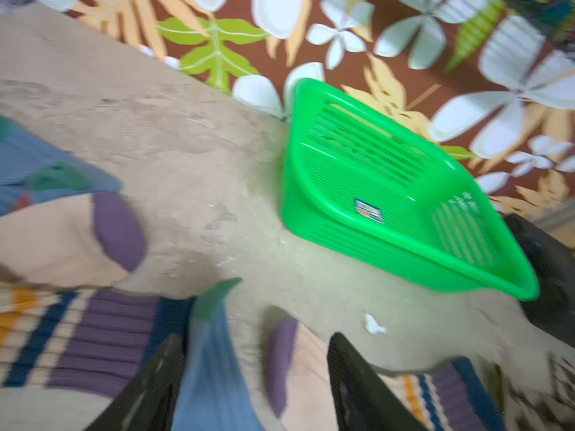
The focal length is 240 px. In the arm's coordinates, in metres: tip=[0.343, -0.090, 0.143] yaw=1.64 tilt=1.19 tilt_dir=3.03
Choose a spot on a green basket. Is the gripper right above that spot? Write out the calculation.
Green basket: at (381, 198)
Spot straight below the gripper: (193, 382)
Offset right in the image ≈ 0.300 m
Offset up in the image ≈ 0.280 m
Image right, in the arm's axes = (cos(yaw), sin(yaw)) = (cos(1.64), sin(1.64)) = (-0.069, 0.998)
Image up, in the arm's axes = (-sin(yaw), cos(yaw)) = (-0.998, -0.069)
Move = offset right × image right + offset up × image up = 0.300 × (-0.069, 0.998) + 0.280 × (-0.998, -0.069) = (-0.300, 0.280) m
Goal = tip + move = (0.343, -0.090) + (-0.300, 0.280) = (0.043, 0.190) m
Length of the move = √((-0.300)² + 0.280²) = 0.410 m
Lined up (within 0.02 m)? 0.410 ≥ 0.02, so no
